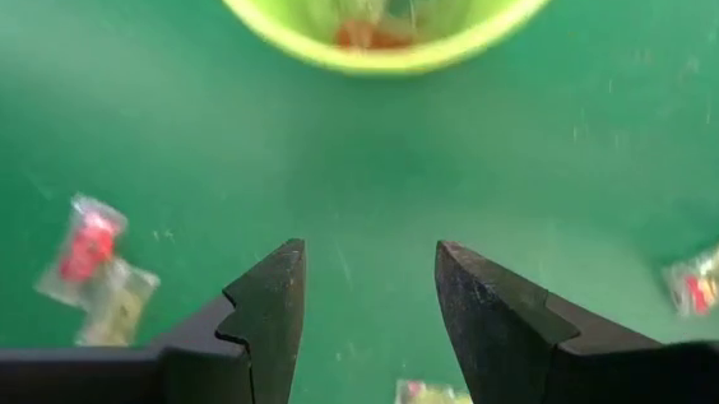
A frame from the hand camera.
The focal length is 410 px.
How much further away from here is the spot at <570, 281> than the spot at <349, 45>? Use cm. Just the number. 4.1
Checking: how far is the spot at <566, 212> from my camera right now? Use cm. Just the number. 25.8
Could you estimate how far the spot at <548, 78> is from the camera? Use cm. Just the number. 24.7
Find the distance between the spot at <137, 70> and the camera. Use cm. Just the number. 26.1
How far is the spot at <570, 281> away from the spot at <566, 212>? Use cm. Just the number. 4.4
